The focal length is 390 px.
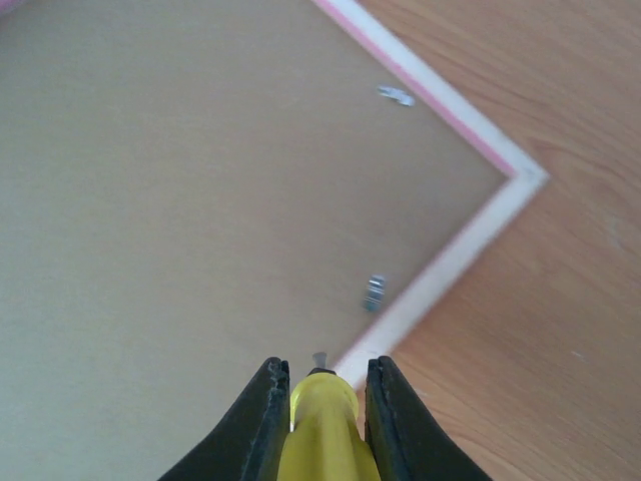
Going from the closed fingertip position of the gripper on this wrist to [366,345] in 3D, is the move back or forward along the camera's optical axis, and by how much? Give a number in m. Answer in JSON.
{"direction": "forward", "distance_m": 0.131}

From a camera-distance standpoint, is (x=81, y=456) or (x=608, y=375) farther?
(x=608, y=375)

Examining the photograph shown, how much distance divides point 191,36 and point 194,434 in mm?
250

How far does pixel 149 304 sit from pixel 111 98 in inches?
5.25

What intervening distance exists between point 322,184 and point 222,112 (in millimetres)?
80

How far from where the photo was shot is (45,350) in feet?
0.69

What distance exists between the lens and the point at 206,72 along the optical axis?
260 millimetres

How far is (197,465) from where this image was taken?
0.168ft

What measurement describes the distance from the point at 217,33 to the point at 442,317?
240 mm

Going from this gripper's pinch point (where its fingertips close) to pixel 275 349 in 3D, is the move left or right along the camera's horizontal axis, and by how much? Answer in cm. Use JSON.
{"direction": "left", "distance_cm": 2.7}

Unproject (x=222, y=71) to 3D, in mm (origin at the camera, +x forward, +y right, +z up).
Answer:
(262, -65, 112)

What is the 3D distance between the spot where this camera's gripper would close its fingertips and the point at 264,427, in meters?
0.03

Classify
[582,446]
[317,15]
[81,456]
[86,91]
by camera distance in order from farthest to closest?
[317,15]
[86,91]
[582,446]
[81,456]

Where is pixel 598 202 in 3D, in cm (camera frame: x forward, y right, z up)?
(26.3, 18.9, 2.4)

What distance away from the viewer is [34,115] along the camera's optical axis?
23.9 cm

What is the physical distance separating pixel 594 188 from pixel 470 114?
0.10 m

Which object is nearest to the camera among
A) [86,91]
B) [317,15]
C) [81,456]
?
[81,456]

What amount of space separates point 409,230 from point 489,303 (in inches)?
2.60

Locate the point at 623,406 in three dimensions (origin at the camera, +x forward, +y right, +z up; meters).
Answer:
(0.232, 0.182, -0.100)

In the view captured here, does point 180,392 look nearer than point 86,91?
Yes

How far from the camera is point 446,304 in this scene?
0.782ft

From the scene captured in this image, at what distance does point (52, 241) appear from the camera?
22.3 cm

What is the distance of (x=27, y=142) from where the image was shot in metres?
0.23

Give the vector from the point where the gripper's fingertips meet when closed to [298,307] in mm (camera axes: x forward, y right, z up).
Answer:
(134, -14, -7)

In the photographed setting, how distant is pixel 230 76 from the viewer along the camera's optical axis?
26.1 cm

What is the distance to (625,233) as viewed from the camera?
0.26 metres

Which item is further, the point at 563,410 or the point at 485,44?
the point at 485,44
